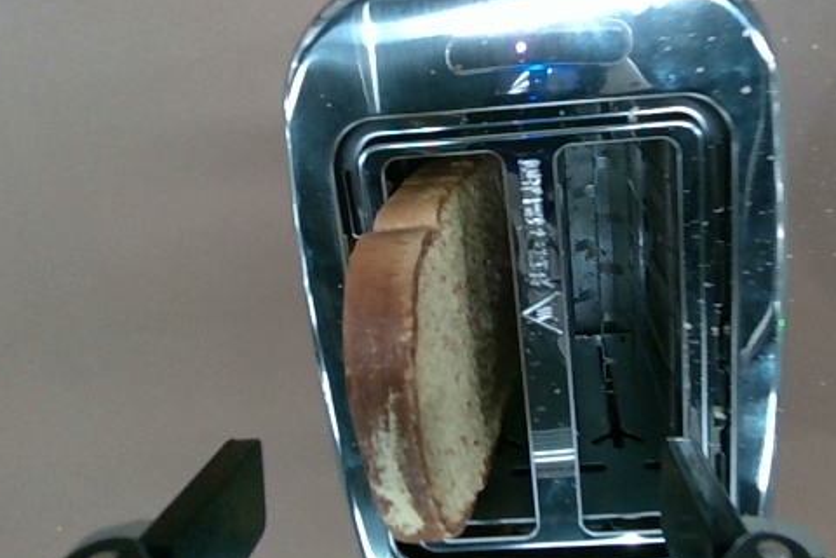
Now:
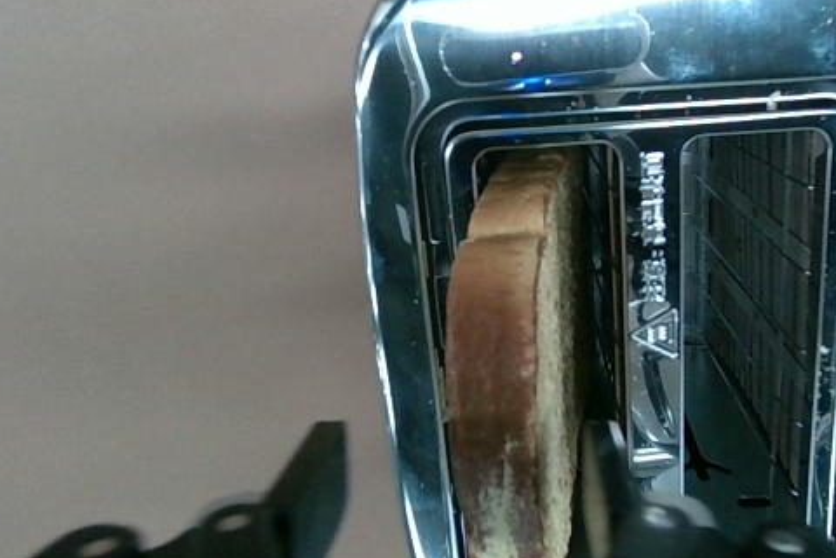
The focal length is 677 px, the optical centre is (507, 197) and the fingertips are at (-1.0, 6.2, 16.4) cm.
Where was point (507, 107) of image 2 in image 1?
[410, 123]
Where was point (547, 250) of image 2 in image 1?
[441, 241]
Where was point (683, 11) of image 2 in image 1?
[546, 42]
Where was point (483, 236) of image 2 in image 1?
[383, 230]
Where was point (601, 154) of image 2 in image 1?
[499, 161]
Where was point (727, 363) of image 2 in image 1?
[659, 347]
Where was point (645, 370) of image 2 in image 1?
[536, 344]
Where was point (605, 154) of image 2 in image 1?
[500, 161]
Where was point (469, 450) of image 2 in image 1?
[362, 401]
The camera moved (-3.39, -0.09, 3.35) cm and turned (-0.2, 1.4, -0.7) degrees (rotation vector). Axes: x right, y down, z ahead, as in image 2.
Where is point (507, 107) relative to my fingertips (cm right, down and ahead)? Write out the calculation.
In image 1: (410, 123)
Lens distortion: small
With the camera's turn undone = (410, 123) rotated by (0.2, -1.4, 0.7) degrees = (394, 119)
Parallax in x = 394 - 507 = -113 px
Pixels from centre = 394 - 507 = -113 px
Depth = (focal length * move right - pixels from centre * move ahead) / parallax = (677 * (-3.39) - (-113) * 3.35) / (-113) = (-2295.03 - (-378.55)) / (-113) = -1916.48 / (-113) = 17.0 cm
Right of the camera = (x - centre x) * depth / focal length = (507 - 507) * 17.0 / 677 = 0.0 cm
Down from the camera = (y - centre y) * depth / focal length = (107 - 197) * 17.0 / 677 = -2.3 cm
From the fingertips = (right, down, depth) - fingertips = (0.0, -2.3, 17.0) - (-1.0, 6.2, 16.4) = (1.0, -8.5, 0.6) cm
Between the fingers? no
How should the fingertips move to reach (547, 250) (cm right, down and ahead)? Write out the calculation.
In image 1: (441, 241)
Lens distortion: small
With the camera's turn undone = (441, 241) rotated by (0.2, -1.4, 0.7) degrees = (424, 238)
Parallax in x = 424 - 547 = -123 px
Pixels from centre = 424 - 507 = -83 px
Depth = (focal length * move right - pixels from centre * move ahead) / parallax = (677 * (-3.39) - (-83) * 3.35) / (-123) = (-2295.03 - (-278.05)) / (-123) = -2016.98 / (-123) = 16.4 cm
Right of the camera = (x - centre x) * depth / focal length = (547 - 507) * 16.4 / 677 = 1.0 cm
Down from the camera = (y - centre y) * depth / focal length = (250 - 197) * 16.4 / 677 = 1.3 cm
From the fingertips = (right, down, depth) - fingertips = (1.0, 1.3, 16.4) - (-1.0, 6.2, 16.4) = (2.0, -4.9, 0.0) cm
Between the fingers? no
